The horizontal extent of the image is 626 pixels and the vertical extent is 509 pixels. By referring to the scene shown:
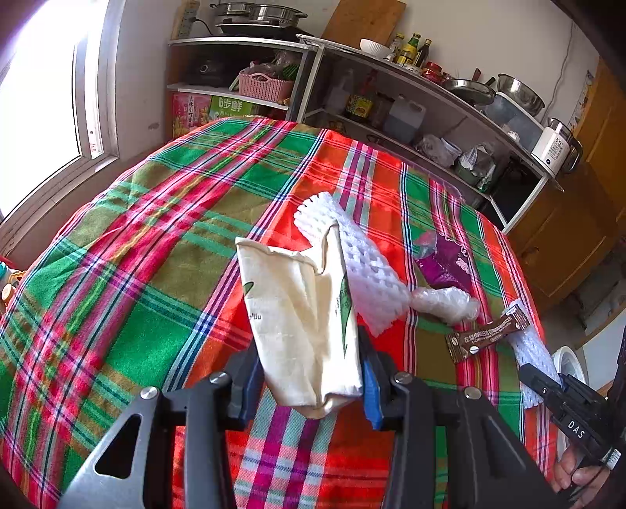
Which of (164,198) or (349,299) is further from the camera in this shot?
(164,198)

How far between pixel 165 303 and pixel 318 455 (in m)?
0.124

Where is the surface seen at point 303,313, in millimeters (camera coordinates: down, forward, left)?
(19, 104, 3)

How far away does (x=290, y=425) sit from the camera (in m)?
0.107

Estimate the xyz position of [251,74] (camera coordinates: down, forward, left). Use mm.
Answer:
(-737, 675, 219)

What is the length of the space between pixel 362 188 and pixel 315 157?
7.7 centimetres

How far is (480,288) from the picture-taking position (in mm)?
228

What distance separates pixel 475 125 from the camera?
0.859 meters

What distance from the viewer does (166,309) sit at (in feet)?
0.411

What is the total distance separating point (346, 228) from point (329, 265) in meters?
0.062

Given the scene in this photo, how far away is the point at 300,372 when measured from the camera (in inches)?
3.70

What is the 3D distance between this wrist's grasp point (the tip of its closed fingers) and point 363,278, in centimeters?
4.6

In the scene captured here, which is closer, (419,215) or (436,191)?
(419,215)

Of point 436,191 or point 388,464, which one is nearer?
point 388,464

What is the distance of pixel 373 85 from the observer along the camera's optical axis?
84.2 centimetres

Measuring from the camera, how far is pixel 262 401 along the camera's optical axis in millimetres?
113

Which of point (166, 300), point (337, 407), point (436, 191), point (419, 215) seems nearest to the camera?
point (337, 407)

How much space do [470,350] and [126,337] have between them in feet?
0.817

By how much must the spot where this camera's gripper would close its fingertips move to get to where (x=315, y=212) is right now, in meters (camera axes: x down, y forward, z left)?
(-0.075, 0.039, -0.004)

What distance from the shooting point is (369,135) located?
104.5cm

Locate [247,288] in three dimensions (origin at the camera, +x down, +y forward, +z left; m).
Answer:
(0.008, 0.104, 0.027)

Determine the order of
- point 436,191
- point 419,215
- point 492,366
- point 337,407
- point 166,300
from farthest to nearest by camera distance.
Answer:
point 436,191
point 419,215
point 492,366
point 166,300
point 337,407

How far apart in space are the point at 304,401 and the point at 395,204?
25.3 centimetres

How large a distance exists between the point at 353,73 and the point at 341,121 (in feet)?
0.895

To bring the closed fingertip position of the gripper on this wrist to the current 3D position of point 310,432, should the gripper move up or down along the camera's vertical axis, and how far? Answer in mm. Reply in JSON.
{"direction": "down", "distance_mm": 52}

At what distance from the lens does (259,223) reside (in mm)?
189

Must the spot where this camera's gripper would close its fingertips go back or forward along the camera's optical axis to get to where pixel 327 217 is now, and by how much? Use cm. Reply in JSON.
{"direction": "forward", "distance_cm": 3.4}
